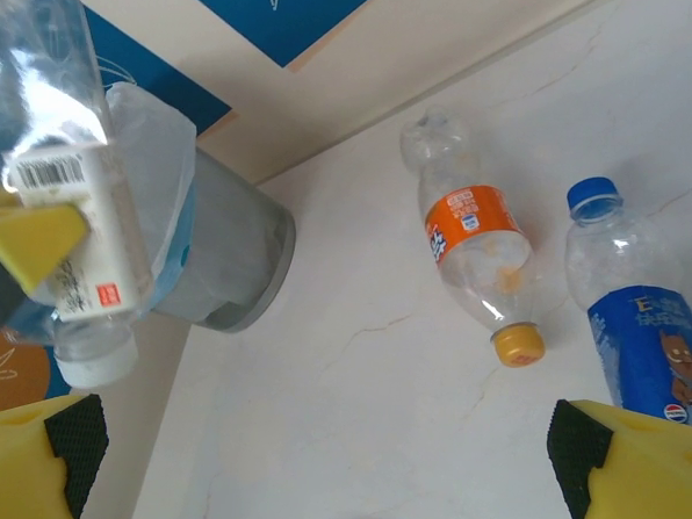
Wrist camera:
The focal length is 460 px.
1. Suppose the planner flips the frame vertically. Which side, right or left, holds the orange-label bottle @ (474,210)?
Right
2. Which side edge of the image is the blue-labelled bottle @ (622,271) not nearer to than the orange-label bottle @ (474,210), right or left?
Left
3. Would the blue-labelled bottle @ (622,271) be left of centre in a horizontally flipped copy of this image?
Yes
